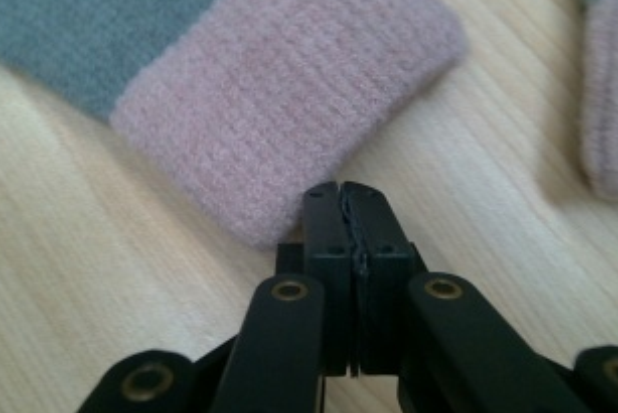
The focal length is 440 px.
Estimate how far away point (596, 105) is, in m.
0.107
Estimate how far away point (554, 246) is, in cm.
11.6
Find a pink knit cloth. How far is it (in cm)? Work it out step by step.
Location: (311, 51)
Endpoints: (216, 1), (359, 143)
Apparent span = √((359 − 216)² + (143 − 1)²) = 202 px
Real span ≈ 5.3 cm
Depth = focal length × real span / apparent span = 440 × 5.3 / 202 = 11.5 cm
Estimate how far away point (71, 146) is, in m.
0.117
